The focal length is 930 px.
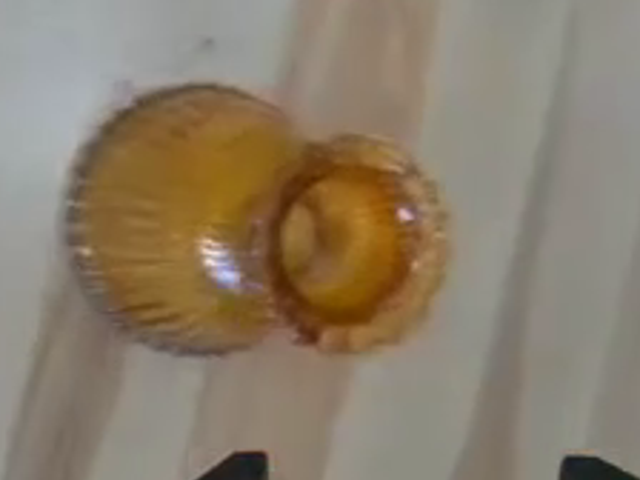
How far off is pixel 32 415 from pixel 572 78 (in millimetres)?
188

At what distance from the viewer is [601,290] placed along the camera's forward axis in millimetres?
303

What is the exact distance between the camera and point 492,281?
0.935 ft

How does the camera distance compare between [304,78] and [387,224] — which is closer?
[387,224]

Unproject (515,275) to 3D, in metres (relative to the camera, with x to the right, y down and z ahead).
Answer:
(0.061, 0.012, 0.288)

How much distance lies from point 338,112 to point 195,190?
0.210 feet

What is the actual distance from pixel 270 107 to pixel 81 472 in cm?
10.8

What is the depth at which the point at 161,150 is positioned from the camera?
22.2 cm

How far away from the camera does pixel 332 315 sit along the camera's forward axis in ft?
0.544

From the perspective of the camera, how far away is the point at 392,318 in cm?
17.1

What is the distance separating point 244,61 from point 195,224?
61mm

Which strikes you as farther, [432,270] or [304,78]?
[304,78]

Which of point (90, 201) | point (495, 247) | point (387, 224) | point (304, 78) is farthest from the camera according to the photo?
point (495, 247)

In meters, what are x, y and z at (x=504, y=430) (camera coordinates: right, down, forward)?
(0.059, 0.061, 0.292)

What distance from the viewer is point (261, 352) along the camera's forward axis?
0.255m

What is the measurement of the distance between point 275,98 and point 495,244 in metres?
0.083

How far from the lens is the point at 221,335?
23.0 centimetres

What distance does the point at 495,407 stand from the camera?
290 millimetres

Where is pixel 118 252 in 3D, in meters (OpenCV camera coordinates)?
(-0.047, 0.003, 0.217)

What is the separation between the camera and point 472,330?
0.931 ft

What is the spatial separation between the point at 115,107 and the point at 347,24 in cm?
6.8

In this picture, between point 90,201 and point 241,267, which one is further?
point 90,201

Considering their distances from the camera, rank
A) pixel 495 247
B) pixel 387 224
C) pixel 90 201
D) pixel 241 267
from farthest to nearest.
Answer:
pixel 495 247, pixel 90 201, pixel 241 267, pixel 387 224
